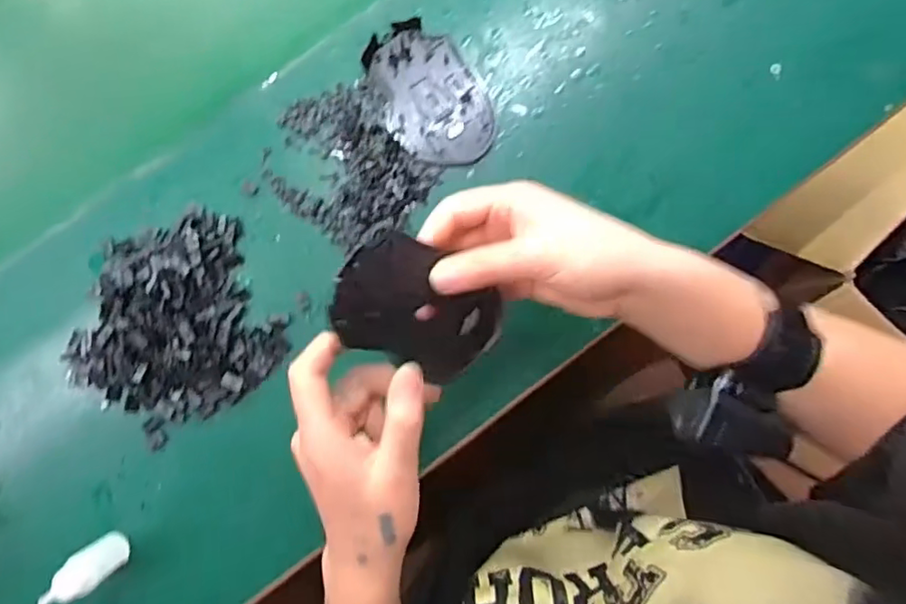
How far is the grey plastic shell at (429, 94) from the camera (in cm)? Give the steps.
Opposite edges: (393, 26), (473, 165)
Actual size: about 11.9 cm
Size in pixels = sqrt((473 - 393)^2 + (165 - 26)^2) = 160 px
Focal length: about 590 px
Depth = focal length * actual size / size in pixels = 590 * 11.9 / 160 = 43.9 cm
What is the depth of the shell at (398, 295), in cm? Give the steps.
Opposite edges: (340, 271), (488, 347)
Actual size: about 9.4 cm
Size in pixels = sqrt((488 - 340)^2 + (347 - 271)^2) = 166 px
Depth = focal length * actual size / size in pixels = 590 * 9.4 / 166 = 33.4 cm
